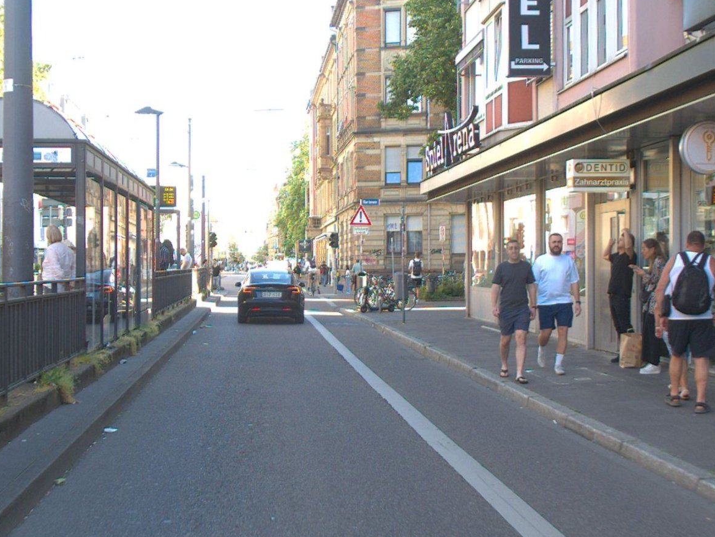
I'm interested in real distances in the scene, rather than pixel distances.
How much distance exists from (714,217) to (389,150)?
43.1 metres

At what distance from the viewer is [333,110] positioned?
6893 cm

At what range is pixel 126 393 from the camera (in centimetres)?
1076

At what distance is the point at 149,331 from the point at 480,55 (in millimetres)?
11159

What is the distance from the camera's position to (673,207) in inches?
529

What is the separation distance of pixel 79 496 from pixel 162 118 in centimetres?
1707

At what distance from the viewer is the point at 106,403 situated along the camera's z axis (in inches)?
390

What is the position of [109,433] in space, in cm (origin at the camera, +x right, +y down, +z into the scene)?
(-229, 145, 900)

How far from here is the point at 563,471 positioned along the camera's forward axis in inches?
306

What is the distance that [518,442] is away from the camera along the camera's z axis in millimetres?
9073

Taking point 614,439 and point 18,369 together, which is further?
point 614,439

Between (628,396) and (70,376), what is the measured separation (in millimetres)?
6134

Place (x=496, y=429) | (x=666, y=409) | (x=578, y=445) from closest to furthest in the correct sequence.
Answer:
(x=578, y=445)
(x=496, y=429)
(x=666, y=409)

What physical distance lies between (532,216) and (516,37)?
5.10m

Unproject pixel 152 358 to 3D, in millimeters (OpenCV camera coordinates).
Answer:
(-3127, 1316, 14923)

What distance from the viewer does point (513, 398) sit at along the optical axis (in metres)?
12.4

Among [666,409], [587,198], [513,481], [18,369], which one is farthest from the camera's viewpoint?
[587,198]

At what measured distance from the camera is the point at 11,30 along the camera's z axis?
9317 mm

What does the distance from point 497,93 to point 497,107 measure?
291mm

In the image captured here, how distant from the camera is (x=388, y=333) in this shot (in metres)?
24.0

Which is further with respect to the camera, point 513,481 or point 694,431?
point 694,431

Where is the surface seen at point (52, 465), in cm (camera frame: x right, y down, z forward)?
(-216, 133, 686)
